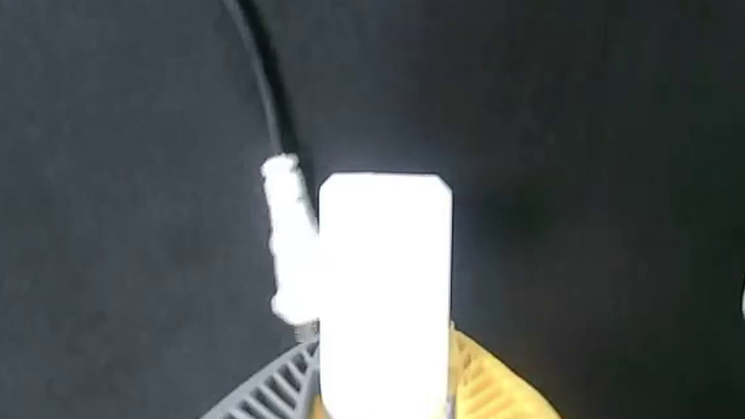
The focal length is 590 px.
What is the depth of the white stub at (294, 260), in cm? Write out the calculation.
Physical span ≈ 4.1 cm
Opposite edges: (286, 153), (299, 326)
Apparent span = √((299 − 286)² + (326 − 153)²) = 173 px
Distance from the camera = focal length × physical span / apparent span = 590 × 4.1 / 173 = 14.0 cm
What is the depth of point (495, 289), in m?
0.15
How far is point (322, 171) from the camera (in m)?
0.14
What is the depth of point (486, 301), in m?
0.15
